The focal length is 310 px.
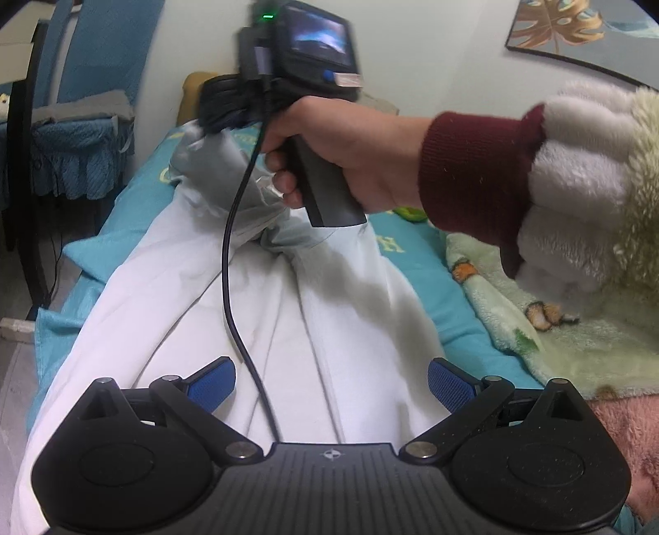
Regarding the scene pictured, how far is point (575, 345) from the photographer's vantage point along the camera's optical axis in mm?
311

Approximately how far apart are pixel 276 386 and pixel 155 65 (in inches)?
48.74

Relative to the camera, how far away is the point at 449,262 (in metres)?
0.482

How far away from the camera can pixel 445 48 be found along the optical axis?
3.487 ft

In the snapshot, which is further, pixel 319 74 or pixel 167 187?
pixel 167 187

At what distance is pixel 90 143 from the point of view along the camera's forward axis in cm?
54.8

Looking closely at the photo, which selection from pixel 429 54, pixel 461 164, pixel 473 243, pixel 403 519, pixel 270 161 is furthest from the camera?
pixel 429 54

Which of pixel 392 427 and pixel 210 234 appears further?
pixel 210 234

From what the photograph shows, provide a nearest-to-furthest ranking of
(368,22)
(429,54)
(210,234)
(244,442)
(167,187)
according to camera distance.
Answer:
(244,442)
(210,234)
(167,187)
(368,22)
(429,54)

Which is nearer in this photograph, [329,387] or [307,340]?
[329,387]

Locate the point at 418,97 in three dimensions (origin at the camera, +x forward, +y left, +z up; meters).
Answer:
(1.207, -0.401, 0.887)

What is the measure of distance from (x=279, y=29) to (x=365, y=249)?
247 mm

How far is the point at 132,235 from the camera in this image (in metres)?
0.269

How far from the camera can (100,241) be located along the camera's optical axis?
0.247 meters

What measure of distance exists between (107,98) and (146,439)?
1.138 metres

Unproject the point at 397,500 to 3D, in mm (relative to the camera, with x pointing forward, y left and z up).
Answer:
(46, -12, -40)

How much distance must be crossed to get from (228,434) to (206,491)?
2.0cm

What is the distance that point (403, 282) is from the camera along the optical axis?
0.316 meters

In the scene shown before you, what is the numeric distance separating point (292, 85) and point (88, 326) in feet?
0.710

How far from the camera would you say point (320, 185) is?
0.209 m

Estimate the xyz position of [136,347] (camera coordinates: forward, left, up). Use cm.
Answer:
(16.0, 12.2, -3.8)

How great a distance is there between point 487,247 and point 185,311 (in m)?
0.450

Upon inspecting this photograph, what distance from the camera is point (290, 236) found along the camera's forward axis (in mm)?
321
